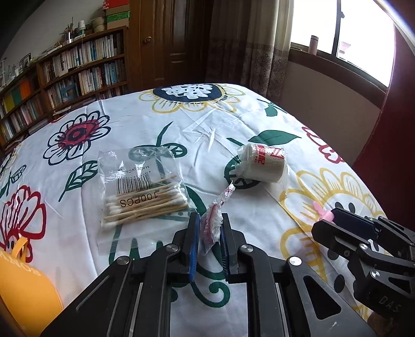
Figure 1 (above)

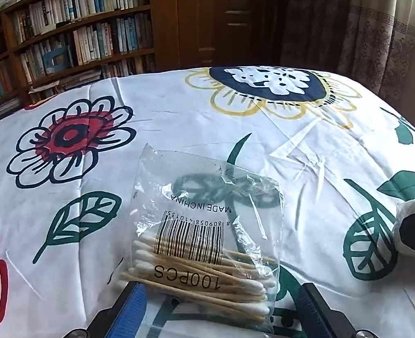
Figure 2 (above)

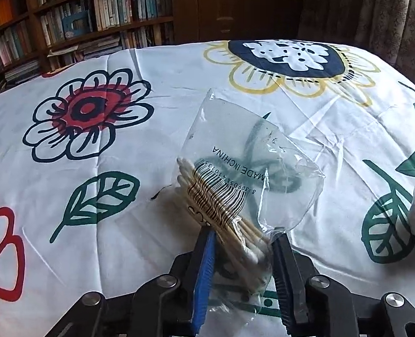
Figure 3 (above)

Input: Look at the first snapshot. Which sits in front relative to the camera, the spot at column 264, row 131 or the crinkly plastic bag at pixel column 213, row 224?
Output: the crinkly plastic bag at pixel column 213, row 224
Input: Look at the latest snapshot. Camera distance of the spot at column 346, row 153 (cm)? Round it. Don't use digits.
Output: seventeen centimetres
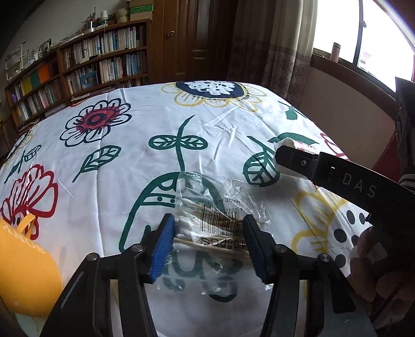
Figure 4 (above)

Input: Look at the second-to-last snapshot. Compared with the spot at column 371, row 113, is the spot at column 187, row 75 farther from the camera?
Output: yep
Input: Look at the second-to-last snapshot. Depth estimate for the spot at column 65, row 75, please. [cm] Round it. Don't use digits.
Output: twenty-nine centimetres
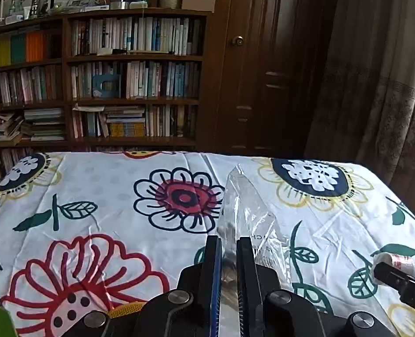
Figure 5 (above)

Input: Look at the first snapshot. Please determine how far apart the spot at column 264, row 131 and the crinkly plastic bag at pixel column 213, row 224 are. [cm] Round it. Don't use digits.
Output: nineteen centimetres
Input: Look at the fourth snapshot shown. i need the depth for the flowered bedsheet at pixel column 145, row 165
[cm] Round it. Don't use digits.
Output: sixteen centimetres
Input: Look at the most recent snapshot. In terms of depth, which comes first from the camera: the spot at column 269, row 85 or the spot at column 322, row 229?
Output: the spot at column 322, row 229
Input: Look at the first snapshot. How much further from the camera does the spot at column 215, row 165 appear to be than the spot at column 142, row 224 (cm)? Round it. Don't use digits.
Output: five centimetres
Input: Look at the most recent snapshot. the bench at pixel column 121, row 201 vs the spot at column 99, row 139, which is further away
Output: the spot at column 99, row 139
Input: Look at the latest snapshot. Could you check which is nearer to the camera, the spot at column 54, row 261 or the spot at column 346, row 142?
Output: the spot at column 54, row 261
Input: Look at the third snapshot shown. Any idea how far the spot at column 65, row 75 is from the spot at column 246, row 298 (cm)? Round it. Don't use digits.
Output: thirty-four centimetres
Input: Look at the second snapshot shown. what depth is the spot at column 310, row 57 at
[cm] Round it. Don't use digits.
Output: one hundred twenty-seven centimetres
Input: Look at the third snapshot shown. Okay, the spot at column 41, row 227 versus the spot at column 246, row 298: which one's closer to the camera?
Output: the spot at column 246, row 298
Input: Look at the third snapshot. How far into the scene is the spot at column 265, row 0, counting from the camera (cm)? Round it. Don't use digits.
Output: one hundred thirty-three centimetres
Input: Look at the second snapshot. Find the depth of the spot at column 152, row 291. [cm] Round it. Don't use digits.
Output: eleven centimetres
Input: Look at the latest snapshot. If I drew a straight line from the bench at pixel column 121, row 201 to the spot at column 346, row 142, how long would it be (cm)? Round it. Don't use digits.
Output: one hundred forty-six centimetres
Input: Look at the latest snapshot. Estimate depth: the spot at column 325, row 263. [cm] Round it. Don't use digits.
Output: thirty centimetres
